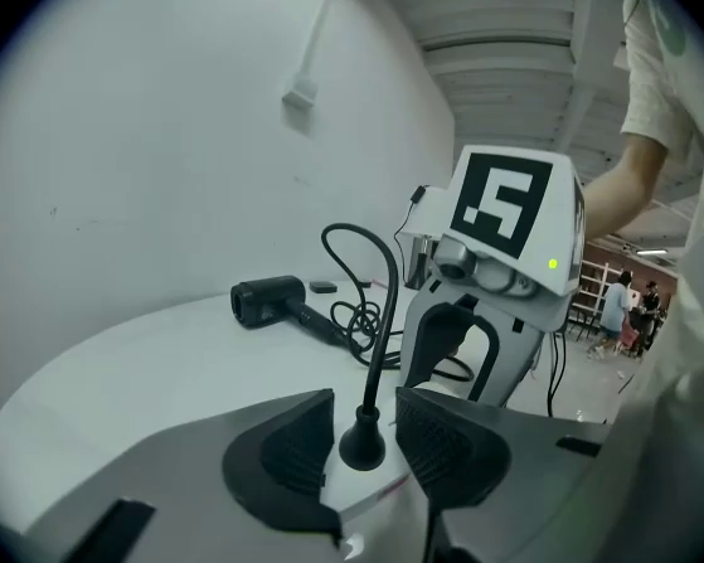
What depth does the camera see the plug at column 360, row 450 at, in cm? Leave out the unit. 8.5
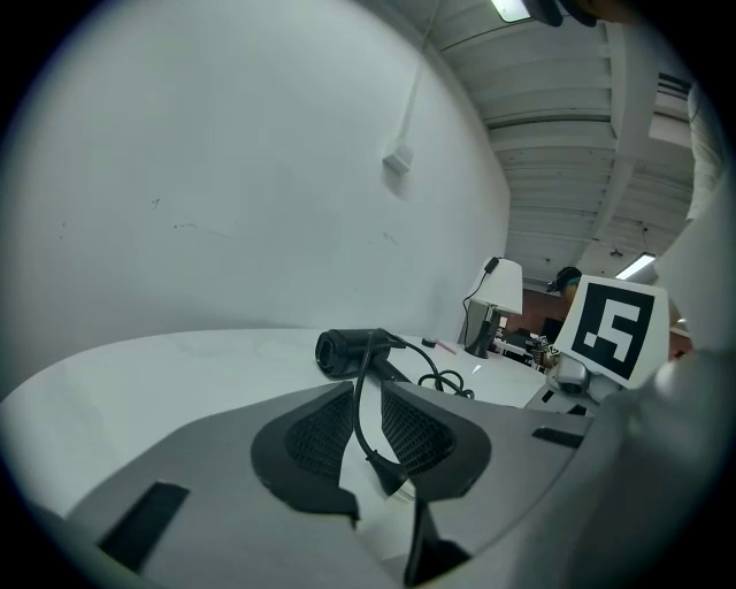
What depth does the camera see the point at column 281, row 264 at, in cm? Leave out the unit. 35.5
